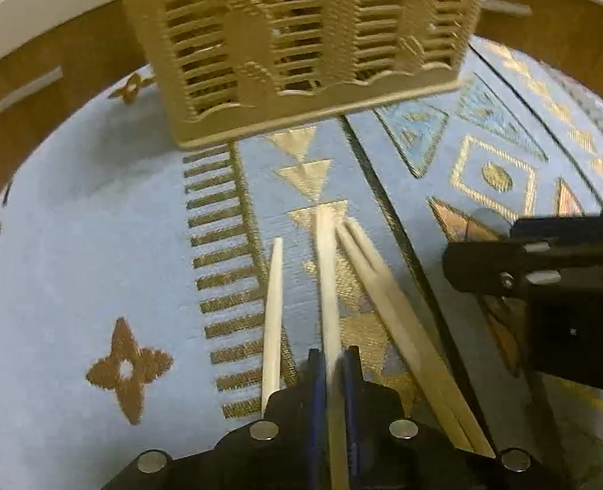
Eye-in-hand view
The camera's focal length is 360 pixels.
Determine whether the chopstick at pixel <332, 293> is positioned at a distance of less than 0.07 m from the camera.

No

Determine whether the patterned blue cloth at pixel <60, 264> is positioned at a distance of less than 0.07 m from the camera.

No

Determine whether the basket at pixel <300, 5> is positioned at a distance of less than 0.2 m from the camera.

Yes

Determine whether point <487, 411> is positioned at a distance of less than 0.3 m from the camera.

Yes

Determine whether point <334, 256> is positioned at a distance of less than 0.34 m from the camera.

Yes

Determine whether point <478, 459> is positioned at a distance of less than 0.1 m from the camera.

Yes

